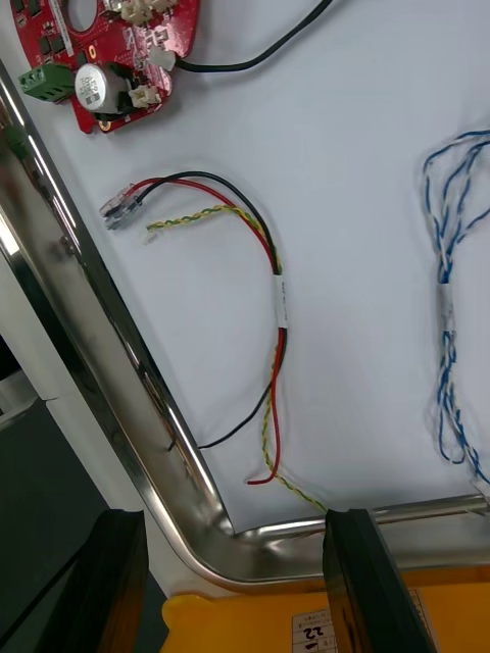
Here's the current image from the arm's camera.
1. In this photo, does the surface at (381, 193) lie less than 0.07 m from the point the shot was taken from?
No
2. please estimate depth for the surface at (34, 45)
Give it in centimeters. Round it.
17 cm
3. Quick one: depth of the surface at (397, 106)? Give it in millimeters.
143 mm
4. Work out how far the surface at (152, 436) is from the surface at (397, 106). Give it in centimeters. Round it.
18 cm
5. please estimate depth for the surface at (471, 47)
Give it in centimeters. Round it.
13 cm
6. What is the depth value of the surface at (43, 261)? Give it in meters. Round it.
0.18 m
